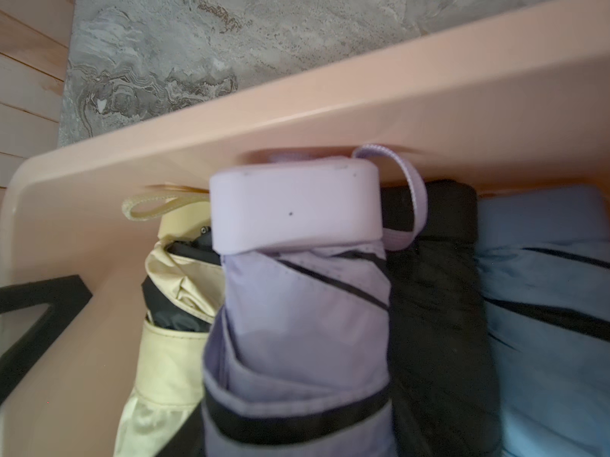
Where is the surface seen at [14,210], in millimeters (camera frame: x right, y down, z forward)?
(-138, -8, 125)

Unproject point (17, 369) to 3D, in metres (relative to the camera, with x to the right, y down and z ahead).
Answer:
(-0.116, 0.053, 0.107)

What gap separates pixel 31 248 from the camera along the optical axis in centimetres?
13.1

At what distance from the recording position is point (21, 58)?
0.397 meters

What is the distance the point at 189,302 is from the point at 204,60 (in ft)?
0.848

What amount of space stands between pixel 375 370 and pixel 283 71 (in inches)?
9.70

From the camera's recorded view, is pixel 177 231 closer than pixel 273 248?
No

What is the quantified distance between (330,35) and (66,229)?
9.05 inches

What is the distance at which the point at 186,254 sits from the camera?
12.0 centimetres

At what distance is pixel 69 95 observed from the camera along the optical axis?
15.42 inches

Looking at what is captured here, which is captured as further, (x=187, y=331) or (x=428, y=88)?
(x=187, y=331)

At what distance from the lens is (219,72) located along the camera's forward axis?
27.0 centimetres

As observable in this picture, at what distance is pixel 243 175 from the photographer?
0.226 ft

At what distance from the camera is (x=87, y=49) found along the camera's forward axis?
377 millimetres

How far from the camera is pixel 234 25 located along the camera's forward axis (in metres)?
0.263

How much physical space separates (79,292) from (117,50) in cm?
35.6

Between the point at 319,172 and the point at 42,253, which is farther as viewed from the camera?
the point at 42,253
